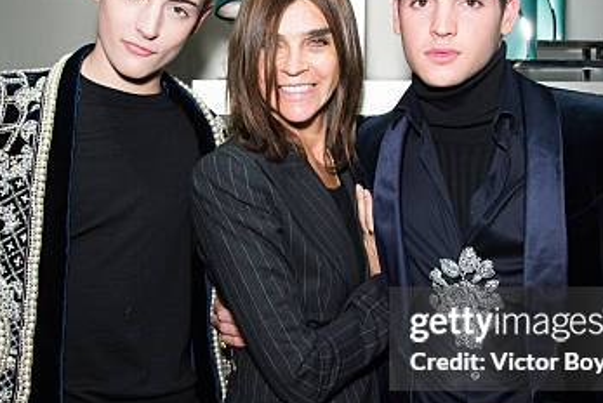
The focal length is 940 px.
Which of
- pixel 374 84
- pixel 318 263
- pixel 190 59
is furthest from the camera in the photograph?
pixel 190 59

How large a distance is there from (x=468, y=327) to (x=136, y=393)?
568mm

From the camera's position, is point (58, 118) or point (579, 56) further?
point (579, 56)

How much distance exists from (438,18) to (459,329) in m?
0.50

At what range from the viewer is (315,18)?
1.51 metres

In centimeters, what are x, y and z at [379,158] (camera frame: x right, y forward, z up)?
(13, 155, 7)

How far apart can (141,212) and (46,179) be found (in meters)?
0.17

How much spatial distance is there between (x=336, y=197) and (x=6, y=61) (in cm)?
131

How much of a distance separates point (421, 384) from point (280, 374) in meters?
0.29

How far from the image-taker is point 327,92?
1.55 metres

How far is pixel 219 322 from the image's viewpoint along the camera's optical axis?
1558 millimetres

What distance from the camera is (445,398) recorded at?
1484mm

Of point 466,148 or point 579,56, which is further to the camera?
point 579,56

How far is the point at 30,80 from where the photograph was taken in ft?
5.43

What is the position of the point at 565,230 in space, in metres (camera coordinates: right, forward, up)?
(0.41, 1.46, -0.04)

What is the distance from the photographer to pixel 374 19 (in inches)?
96.0

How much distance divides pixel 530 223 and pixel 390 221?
22 cm

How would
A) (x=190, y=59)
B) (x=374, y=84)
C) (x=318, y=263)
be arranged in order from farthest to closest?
(x=190, y=59) > (x=374, y=84) > (x=318, y=263)

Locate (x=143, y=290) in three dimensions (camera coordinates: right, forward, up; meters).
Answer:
(-0.27, 1.61, -0.15)

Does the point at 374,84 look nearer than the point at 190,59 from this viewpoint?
Yes

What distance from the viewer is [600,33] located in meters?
2.42

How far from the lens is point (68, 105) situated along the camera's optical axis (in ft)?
5.26

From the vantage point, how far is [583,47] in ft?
6.85
